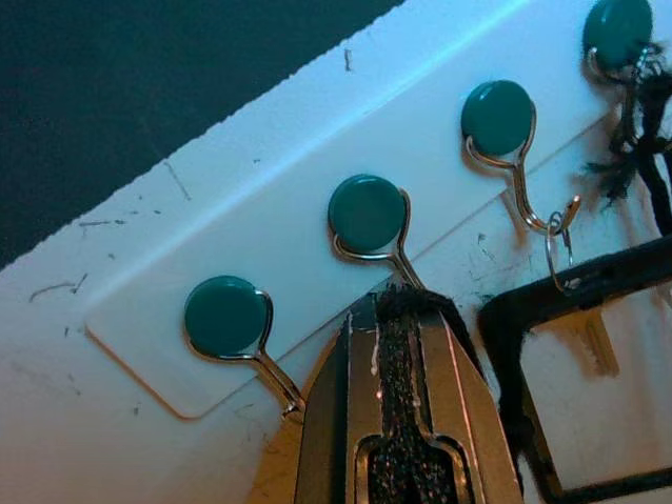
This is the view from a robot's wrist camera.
what is distance of the spot at pixel 170,460 to the camera
Tell me briefly. 4.6 in or so.
Guess how far the spot at pixel 403,223 is from the lens. Tell me briefly. 4.5 in.
nearer the camera? the spot at pixel 592,241 or the spot at pixel 420,101
Tell me briefly. The spot at pixel 420,101 sits closer.
Tell me which of the spot at pixel 391,369 and the spot at pixel 411,192 sits nearer to the lens. Tell me briefly. Looks like the spot at pixel 391,369.
Can you measure the spot at pixel 403,223 to the spot at pixel 420,101? Tell me briefly. It's about 1.3 in.
Depth to the spot at pixel 64,314, please. Tell me briefly. Roughly 4.0 in.
What's the length of the vector from the spot at pixel 391,369 to the spot at pixel 592,241? Tell me briefly. I'd say 3.7 in.
